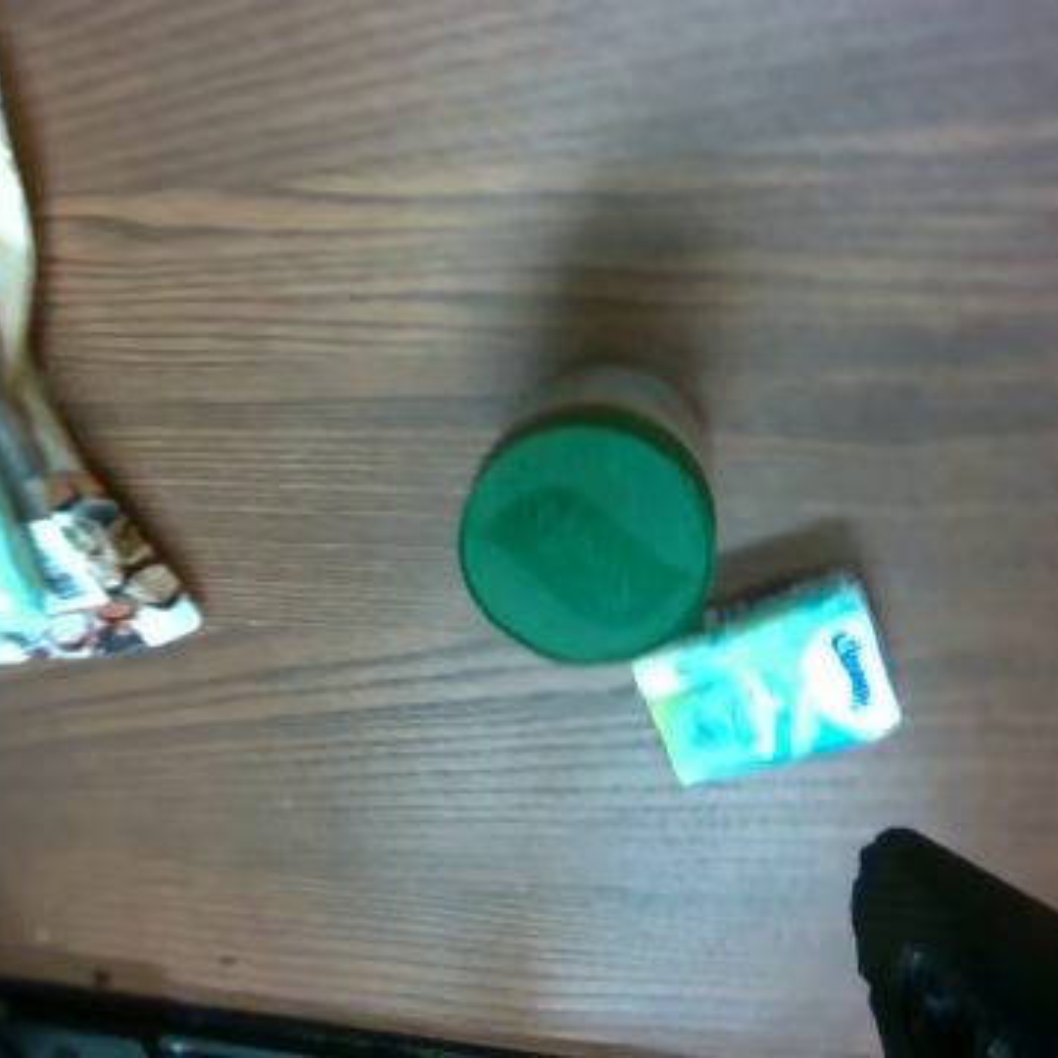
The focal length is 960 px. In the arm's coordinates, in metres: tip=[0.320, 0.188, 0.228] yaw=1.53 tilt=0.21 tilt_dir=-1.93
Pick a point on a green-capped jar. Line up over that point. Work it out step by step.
Green-capped jar: pixel (592, 518)
Going straight down, the gripper lands at: (565, 452)
Error right in the image ~ 0.008 m
Error up in the image ~ -0.017 m
Image right, in the arm's axes = (cos(yaw), sin(yaw)) = (cos(1.53), sin(1.53)) = (0.041, 0.999)
Image up, in the arm's axes = (-sin(yaw), cos(yaw)) = (-0.999, 0.041)
Move = error right * image right + error up * image up = 0.008 * (0.041, 0.999) + (-0.017) * (-0.999, 0.041) = (0.017, 0.007) m
New position = tip + move = (0.320, 0.188) + (0.017, 0.007) = (0.337, 0.195) m
Distance to move = sqrt(0.017**2 + 0.007**2) = 0.018 m
Lined up before the move (within 0.02 m)? 0.018 < 0.02, so yes
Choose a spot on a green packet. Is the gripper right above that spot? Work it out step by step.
Green packet: pixel (768, 692)
Going straight down, the gripper lands at: (565, 452)
Error right in the image ~ 0.065 m
Error up in the image ~ -0.090 m
Image right, in the arm's axes = (cos(yaw), sin(yaw)) = (cos(1.53), sin(1.53)) = (0.041, 0.999)
Image up, in the arm's axes = (-sin(yaw), cos(yaw)) = (-0.999, 0.041)
Move = error right * image right + error up * image up = 0.065 * (0.041, 0.999) + (-0.090) * (-0.999, 0.041) = (0.093, 0.061) m
New position = tip + move = (0.320, 0.188) + (0.093, 0.061) = (0.413, 0.249) m
Distance to move = sqrt(0.093**2 + 0.061**2) = 0.111 m
Lined up (within 0.02 m)? 0.111 >= 0.02, so no
